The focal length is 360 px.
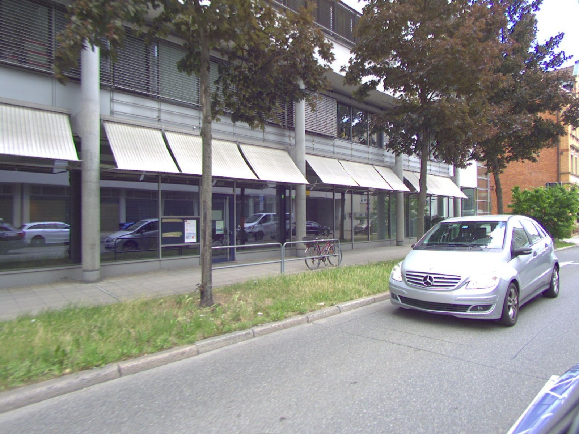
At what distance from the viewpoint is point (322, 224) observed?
22816 millimetres

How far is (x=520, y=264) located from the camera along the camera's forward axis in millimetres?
5638

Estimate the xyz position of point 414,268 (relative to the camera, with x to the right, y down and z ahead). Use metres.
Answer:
(2.00, 0.79, 5.92)

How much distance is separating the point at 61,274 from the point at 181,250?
7033mm

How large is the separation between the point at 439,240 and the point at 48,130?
8828mm

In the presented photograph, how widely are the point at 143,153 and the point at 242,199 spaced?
252 inches

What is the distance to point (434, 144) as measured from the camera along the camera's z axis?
11969 mm

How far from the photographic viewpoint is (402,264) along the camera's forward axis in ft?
20.7

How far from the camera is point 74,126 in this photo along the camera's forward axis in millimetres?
8770

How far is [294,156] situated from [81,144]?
24.7 ft

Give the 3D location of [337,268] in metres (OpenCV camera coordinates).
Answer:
(1.23, 1.29, 9.49)

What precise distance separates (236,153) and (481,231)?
7.27 m

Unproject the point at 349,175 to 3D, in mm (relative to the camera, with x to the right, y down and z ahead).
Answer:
(2466, -1666, 15194)

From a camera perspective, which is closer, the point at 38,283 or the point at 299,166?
the point at 38,283

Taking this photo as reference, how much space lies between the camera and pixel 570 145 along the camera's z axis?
31.1 meters

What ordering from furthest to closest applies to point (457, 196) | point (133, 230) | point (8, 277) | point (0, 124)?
1. point (457, 196)
2. point (133, 230)
3. point (8, 277)
4. point (0, 124)

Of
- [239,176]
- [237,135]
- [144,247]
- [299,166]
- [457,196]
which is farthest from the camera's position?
[457,196]

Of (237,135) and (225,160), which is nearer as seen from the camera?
(225,160)

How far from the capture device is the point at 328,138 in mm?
15831

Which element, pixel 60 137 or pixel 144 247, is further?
pixel 144 247

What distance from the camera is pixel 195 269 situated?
10273mm

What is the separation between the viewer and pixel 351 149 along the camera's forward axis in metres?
16.9

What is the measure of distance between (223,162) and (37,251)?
7.38 meters
